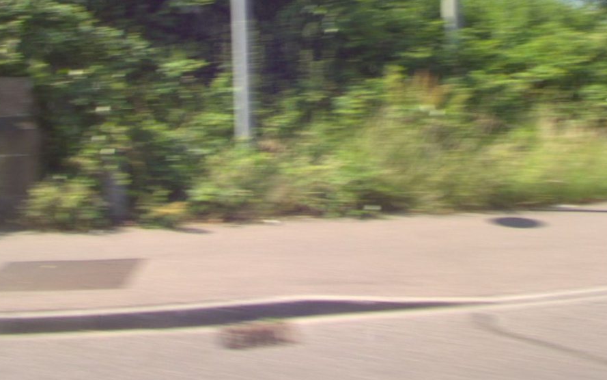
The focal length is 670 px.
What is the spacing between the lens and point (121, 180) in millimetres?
7443

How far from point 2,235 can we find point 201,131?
2.71 meters

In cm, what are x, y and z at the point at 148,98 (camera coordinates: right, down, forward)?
(-213, -121, 900)

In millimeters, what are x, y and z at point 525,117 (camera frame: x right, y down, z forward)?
(3593, -1150, 11174)

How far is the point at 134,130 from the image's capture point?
7968mm

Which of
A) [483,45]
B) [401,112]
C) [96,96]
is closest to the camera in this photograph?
[96,96]

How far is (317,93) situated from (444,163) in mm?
1971

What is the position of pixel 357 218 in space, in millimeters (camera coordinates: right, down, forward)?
(596, 301, 7752)

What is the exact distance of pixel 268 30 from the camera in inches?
407

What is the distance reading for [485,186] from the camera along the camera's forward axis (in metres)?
8.60

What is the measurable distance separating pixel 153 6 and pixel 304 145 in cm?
373

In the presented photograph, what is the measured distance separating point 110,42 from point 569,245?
6113 mm

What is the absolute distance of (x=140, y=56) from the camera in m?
8.99

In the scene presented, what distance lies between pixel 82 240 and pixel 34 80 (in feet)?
7.13

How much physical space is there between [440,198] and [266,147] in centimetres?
225

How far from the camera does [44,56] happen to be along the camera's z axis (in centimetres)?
816

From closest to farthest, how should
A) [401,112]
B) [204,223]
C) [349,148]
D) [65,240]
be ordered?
1. [65,240]
2. [204,223]
3. [349,148]
4. [401,112]

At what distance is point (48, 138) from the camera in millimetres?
7806

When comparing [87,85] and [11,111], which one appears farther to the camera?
[87,85]

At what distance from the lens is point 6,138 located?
7.43 m

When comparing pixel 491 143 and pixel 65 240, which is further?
pixel 491 143

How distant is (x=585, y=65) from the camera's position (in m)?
12.3

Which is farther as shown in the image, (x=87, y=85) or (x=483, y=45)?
(x=483, y=45)
